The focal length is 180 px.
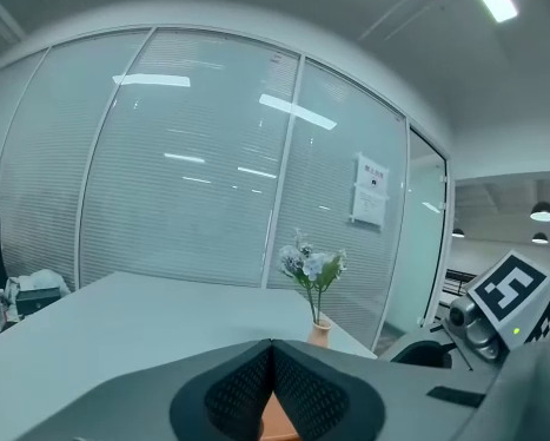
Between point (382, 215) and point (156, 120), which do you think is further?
point (382, 215)

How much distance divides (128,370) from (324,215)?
1.132m

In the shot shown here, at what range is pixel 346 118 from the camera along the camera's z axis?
119.6cm

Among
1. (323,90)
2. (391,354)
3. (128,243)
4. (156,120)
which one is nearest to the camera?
(391,354)

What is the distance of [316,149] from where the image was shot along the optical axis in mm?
1110

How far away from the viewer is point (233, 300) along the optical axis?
714 millimetres

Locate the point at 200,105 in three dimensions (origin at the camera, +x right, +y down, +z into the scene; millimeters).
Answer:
(-418, -671, 914)

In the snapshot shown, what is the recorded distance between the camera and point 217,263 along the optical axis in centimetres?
91.0

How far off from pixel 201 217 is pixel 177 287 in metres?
0.372

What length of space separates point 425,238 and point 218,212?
196.9 cm

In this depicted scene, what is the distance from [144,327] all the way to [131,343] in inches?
3.26

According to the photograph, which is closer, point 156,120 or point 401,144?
point 156,120

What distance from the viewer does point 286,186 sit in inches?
41.18

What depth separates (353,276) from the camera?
46.30 inches

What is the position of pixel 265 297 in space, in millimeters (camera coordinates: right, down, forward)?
(-47, 374, 808)

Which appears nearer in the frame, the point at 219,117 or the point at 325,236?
the point at 219,117

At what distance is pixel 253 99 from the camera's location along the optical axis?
100.2 cm

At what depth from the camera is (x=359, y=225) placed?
119.6 centimetres

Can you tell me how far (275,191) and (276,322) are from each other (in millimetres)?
695

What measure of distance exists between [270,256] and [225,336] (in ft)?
1.903

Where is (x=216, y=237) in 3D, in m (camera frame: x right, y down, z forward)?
(-0.313, 0.086, 0.916)

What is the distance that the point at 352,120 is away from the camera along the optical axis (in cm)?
121.2

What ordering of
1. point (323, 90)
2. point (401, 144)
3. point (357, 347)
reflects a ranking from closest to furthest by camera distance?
1. point (357, 347)
2. point (323, 90)
3. point (401, 144)
